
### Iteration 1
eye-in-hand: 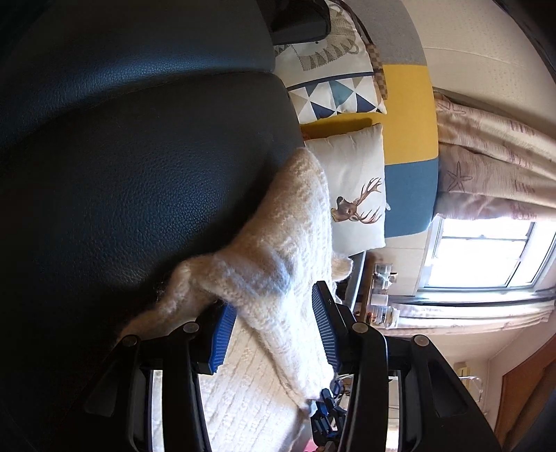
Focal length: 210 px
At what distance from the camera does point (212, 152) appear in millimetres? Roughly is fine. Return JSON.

{"result_mm": 122}

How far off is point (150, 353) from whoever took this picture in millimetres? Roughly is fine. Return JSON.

{"result_mm": 63}

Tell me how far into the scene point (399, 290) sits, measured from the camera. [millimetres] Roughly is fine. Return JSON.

{"result_mm": 1438}

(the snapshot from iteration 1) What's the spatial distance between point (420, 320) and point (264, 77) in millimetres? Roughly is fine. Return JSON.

{"result_mm": 1785}

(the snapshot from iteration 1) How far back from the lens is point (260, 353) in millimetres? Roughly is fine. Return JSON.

{"result_mm": 157}


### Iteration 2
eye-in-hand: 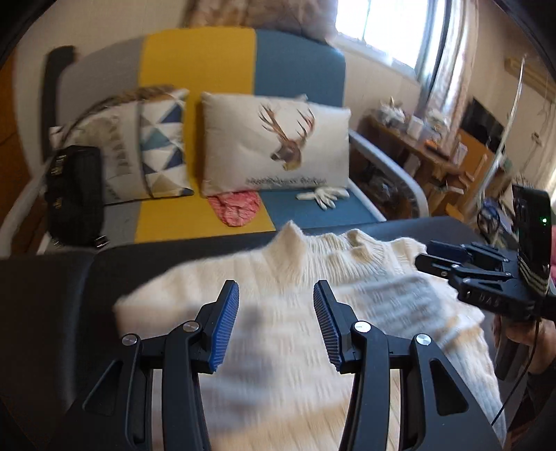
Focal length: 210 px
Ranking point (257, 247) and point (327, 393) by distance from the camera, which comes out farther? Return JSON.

{"result": "point (257, 247)"}

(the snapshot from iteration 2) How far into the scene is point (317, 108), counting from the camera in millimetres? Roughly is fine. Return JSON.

{"result_mm": 609}


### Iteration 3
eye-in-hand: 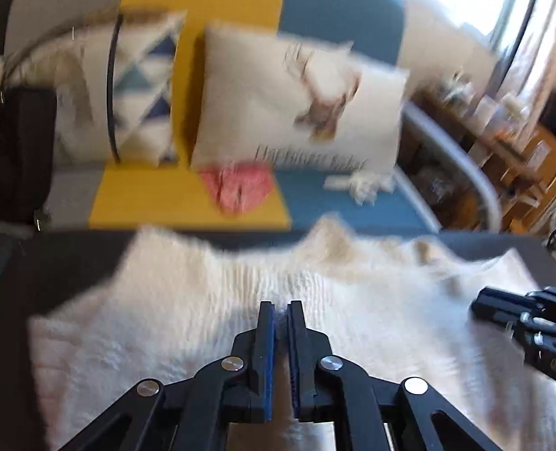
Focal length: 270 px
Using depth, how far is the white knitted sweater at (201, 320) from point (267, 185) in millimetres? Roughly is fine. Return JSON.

{"result_mm": 448}

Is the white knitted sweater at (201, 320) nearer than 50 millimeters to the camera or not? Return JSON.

{"result": false}

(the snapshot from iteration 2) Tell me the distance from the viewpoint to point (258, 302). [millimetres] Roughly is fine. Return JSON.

{"result_mm": 187}


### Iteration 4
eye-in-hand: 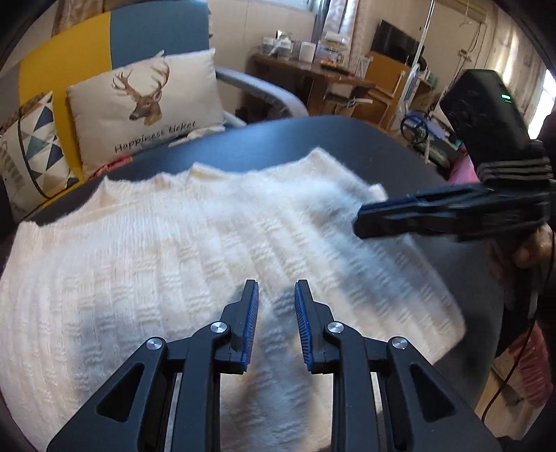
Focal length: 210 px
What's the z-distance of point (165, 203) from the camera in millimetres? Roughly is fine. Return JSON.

{"result_mm": 195}

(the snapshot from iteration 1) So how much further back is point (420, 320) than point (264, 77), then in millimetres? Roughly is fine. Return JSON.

{"result_mm": 1095}

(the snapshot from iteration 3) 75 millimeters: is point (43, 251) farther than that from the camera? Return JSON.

{"result": true}

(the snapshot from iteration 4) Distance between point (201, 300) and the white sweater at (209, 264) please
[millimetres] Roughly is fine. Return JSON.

{"result_mm": 29}

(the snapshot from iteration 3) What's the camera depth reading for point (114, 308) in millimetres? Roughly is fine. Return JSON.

{"result_mm": 119}

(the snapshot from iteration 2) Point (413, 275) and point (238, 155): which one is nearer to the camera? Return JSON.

{"result": "point (413, 275)"}

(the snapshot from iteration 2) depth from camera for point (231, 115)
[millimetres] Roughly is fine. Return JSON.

{"result_mm": 520}

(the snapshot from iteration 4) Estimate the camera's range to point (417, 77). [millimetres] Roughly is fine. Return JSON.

{"result_mm": 940}

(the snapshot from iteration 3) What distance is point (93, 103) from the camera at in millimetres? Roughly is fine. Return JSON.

{"result_mm": 395}

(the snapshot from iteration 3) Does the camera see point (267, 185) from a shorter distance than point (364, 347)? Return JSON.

{"result": false}

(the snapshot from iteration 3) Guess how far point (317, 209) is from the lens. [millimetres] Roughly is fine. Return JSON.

{"result_mm": 540}

